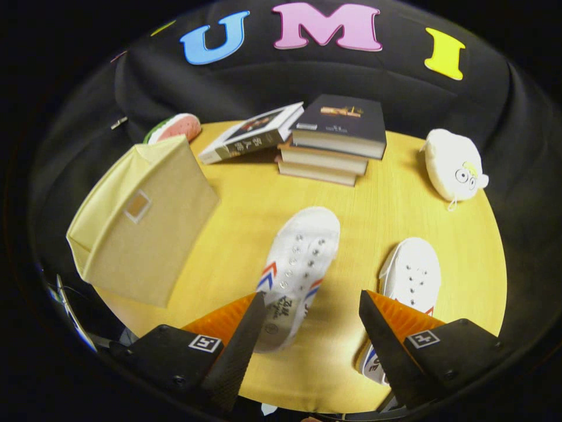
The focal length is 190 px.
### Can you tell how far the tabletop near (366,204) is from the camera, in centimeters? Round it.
33 centimeters

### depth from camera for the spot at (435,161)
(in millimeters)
286 millimeters

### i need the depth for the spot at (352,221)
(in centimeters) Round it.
31 centimeters

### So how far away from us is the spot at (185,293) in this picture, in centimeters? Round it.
28 centimeters

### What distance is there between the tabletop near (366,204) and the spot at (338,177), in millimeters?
87 millimeters

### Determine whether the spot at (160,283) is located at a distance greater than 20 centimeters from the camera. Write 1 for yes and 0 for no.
1

